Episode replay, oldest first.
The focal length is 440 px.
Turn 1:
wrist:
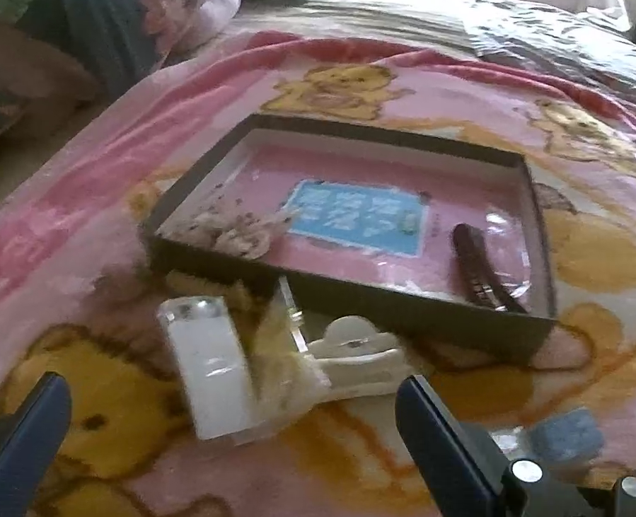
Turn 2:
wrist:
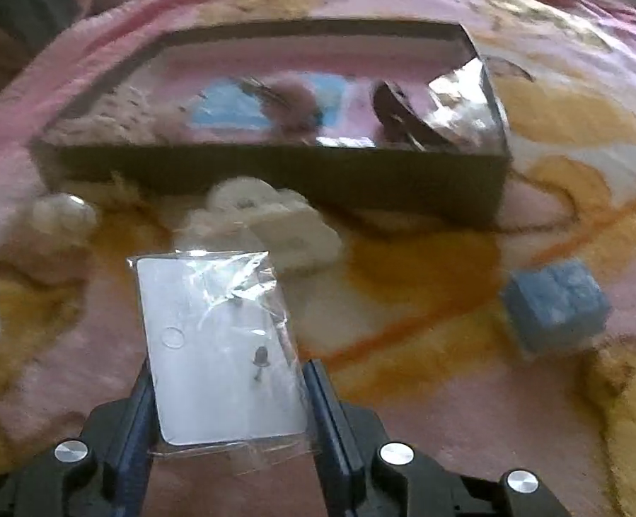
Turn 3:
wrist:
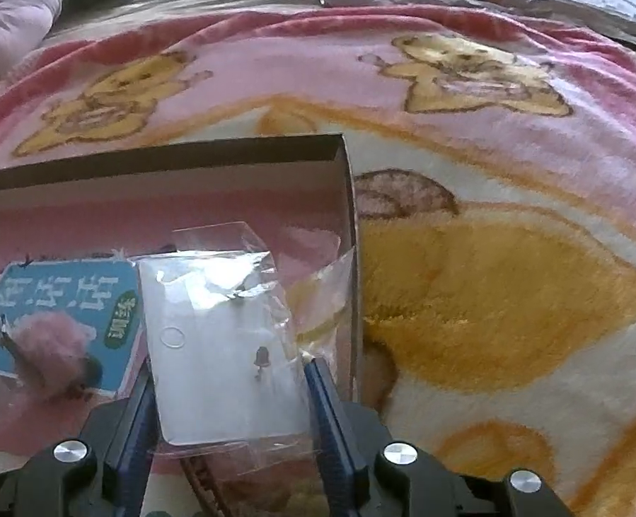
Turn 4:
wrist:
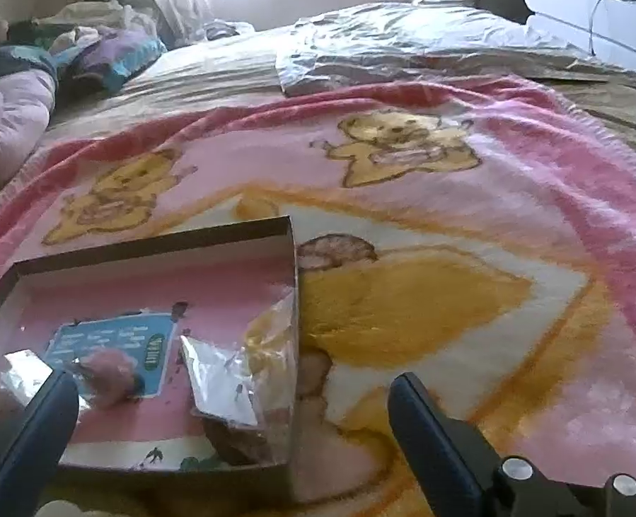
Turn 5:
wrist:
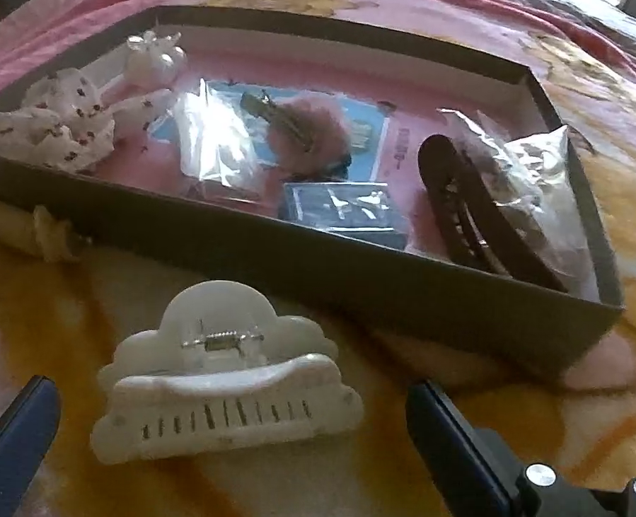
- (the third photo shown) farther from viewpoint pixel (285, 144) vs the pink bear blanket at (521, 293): Pixel (285, 144).
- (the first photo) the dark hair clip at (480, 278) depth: 29.2 centimeters.
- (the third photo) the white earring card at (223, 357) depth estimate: 10.8 centimeters.
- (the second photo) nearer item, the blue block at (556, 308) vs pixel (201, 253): Pixel (201, 253).
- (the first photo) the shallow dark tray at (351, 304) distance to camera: 28.0 centimeters.
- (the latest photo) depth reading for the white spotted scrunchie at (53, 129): 16.6 centimeters.
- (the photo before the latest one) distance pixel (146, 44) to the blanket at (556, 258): 153.7 centimeters.
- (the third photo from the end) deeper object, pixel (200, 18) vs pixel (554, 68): Pixel (200, 18).
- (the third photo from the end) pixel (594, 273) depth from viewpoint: 20.5 centimeters.
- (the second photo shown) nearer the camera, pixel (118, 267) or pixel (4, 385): Pixel (4, 385).
